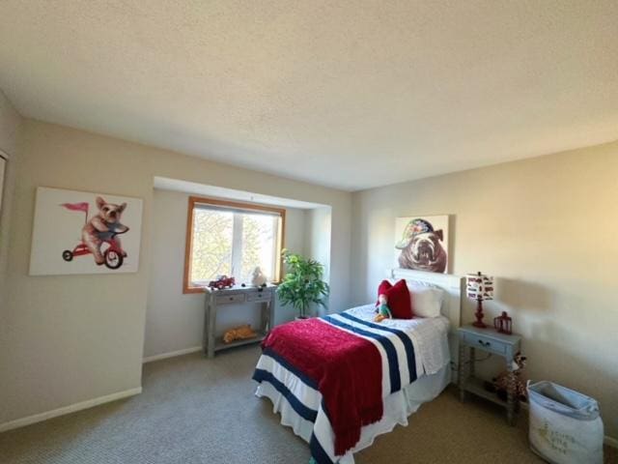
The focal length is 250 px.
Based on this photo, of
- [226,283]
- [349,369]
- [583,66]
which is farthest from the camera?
[226,283]

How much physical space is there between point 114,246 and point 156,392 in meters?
1.50

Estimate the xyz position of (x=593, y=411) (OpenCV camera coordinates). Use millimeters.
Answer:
(2019, 1272, 1771)

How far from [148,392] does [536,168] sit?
14.6 feet

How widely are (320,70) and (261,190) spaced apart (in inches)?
82.5

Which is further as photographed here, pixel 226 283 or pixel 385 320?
pixel 226 283

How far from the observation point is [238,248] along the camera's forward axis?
3938mm

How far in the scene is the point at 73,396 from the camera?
7.06 feet

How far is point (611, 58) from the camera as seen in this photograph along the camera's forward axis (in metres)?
1.21

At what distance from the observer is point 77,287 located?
2170 millimetres

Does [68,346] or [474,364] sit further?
[474,364]

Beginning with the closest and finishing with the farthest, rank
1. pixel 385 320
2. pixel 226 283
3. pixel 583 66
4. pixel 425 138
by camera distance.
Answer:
pixel 583 66 < pixel 425 138 < pixel 385 320 < pixel 226 283

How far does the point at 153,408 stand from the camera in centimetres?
225

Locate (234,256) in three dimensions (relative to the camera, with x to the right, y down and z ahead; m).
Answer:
(-1.17, 0.38, 3.89)

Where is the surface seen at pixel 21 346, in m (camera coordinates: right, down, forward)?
(-2.27, 0.90, 1.97)

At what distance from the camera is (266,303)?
13.1ft

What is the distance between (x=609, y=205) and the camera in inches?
82.9

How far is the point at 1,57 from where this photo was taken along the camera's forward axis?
4.42ft

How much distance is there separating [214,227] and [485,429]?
3750 mm

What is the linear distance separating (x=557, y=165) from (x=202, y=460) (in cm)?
387

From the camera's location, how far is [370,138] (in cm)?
220

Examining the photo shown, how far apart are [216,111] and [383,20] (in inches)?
49.2

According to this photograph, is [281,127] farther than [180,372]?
No
